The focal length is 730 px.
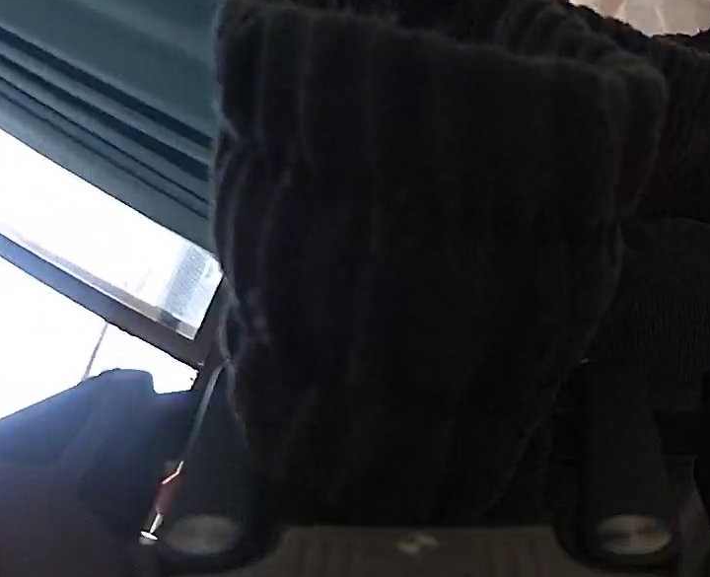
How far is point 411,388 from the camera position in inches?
2.79

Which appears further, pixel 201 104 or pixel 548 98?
pixel 201 104

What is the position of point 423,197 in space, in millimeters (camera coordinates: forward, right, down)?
(65, 6, -8)

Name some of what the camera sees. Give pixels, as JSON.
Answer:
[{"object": "elastic waistband", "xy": [581, 45]}]

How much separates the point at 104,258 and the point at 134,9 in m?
0.673

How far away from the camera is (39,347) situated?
78.98 inches

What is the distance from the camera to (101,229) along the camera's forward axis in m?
1.927

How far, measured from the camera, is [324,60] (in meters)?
0.062

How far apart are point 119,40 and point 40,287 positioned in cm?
74.9

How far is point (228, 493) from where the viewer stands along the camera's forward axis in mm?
70

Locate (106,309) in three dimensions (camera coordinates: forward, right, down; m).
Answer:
(1.938, -0.676, 0.074)

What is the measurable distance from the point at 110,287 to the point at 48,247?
0.216 m

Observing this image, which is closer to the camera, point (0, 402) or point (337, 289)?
point (337, 289)

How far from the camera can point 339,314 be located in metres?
0.070

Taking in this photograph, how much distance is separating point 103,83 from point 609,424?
5.962 ft

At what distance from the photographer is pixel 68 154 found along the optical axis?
5.513ft

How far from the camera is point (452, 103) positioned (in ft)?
0.204

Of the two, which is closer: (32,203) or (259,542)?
(259,542)
